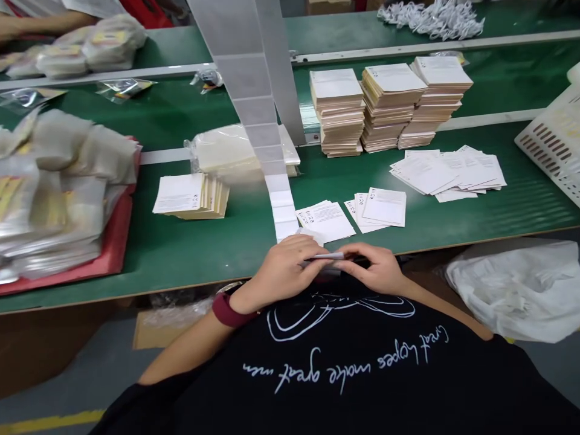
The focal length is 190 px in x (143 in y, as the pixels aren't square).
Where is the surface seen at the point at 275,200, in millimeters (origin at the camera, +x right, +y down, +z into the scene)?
(-25, -44, 382)

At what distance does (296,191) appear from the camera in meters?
0.39

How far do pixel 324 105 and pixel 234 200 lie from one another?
0.29 metres

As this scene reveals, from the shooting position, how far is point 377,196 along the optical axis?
0.35 meters

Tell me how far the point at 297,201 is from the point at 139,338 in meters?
0.91

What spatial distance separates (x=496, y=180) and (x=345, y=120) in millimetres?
324

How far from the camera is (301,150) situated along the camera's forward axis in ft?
1.44

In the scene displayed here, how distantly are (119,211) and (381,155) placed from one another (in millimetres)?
541

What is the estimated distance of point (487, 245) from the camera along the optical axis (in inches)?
20.94

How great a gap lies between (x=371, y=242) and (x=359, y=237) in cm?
2.5

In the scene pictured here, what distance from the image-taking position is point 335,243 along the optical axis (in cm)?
33.5

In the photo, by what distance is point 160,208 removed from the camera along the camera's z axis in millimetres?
360

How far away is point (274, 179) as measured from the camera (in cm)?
37.0

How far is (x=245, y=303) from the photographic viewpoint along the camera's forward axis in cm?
23.4

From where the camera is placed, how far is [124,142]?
447 mm

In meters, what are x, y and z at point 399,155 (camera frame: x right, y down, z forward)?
(0.243, -0.185, 0.383)

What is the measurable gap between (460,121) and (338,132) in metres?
0.35

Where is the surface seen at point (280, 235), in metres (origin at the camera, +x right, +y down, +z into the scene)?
(-0.013, 0.042, 0.346)

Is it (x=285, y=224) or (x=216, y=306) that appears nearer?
(x=216, y=306)
